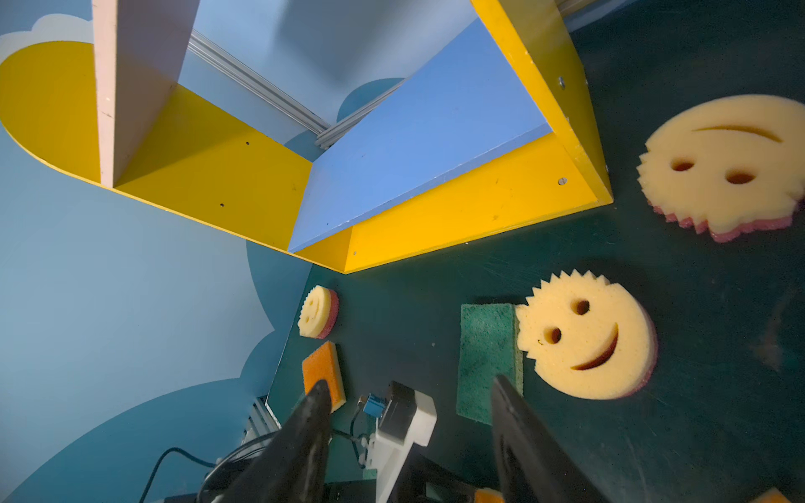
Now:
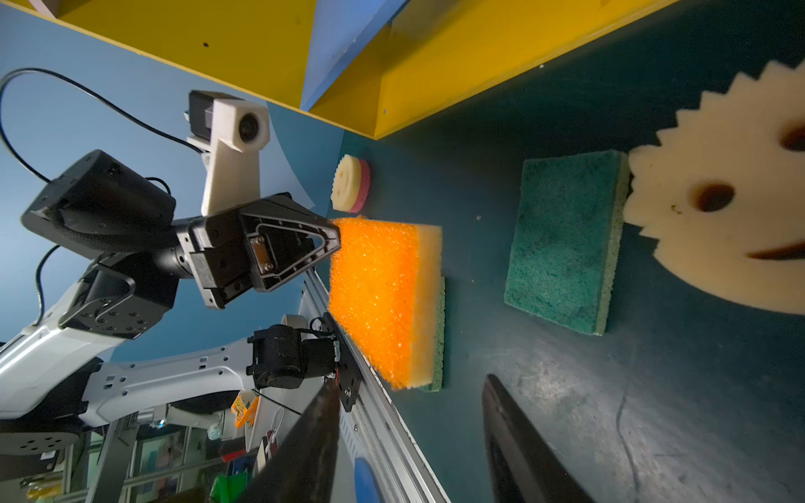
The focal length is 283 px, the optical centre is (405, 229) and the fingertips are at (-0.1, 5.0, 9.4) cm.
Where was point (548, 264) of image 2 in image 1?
[483, 379]
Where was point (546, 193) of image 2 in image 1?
[476, 328]
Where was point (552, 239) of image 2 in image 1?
[483, 361]
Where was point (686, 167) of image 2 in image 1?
[540, 318]
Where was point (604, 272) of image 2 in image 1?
[516, 383]
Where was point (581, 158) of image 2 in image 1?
[493, 307]
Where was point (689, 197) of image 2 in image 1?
[544, 335]
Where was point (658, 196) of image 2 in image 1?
[531, 334]
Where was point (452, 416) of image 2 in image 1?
out of view
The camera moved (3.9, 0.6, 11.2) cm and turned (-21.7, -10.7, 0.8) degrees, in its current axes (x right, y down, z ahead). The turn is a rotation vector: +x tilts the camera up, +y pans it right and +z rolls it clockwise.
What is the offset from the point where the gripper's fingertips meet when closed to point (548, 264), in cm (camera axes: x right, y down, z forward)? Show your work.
In image 1: (483, 379)
Lens distortion: small, but non-square pixels can throw off triangulation
Depth ≈ 21.1 cm
Right of the camera ≈ 10.7 cm
Down from the camera ≈ 2.4 cm
From the fingertips = (right, down, depth) - fingertips = (10.7, 2.4, 21.1) - (-0.1, 5.0, 9.4) = (10.8, -2.6, 11.7) cm
If I closed now, would that point be between the fingertips? no
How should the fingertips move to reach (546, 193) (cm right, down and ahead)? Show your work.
In image 1: (476, 328)
Lens distortion: small, but non-square pixels can throw off triangulation
Depth ≈ 21.9 cm
Right of the camera ≈ 10.9 cm
Down from the camera ≈ -2.6 cm
From the fingertips = (right, down, depth) - fingertips = (10.9, -2.6, 21.9) - (-0.1, 5.0, 9.4) = (11.0, -7.6, 12.5) cm
If I closed now, would that point be between the fingertips? no
